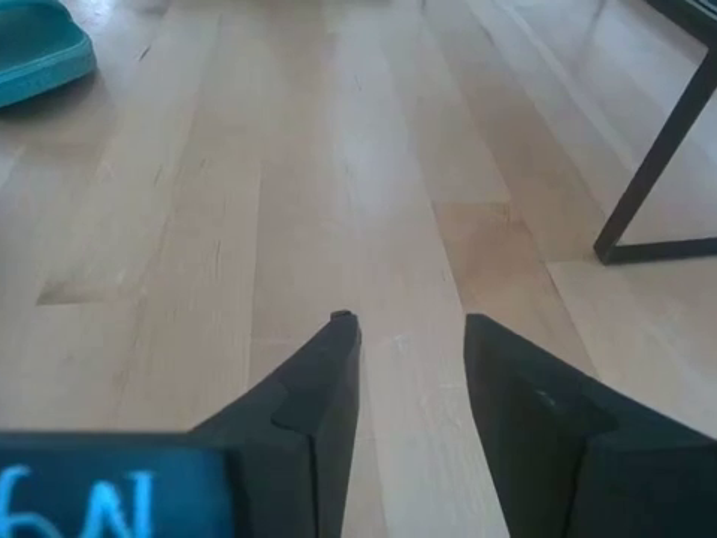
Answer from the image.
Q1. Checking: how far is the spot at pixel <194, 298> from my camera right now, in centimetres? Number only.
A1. 22.2

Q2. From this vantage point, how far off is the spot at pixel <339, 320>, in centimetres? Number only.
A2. 10.4

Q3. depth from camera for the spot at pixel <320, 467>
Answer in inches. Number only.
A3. 2.7

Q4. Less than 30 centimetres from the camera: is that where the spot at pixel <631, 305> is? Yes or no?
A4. yes

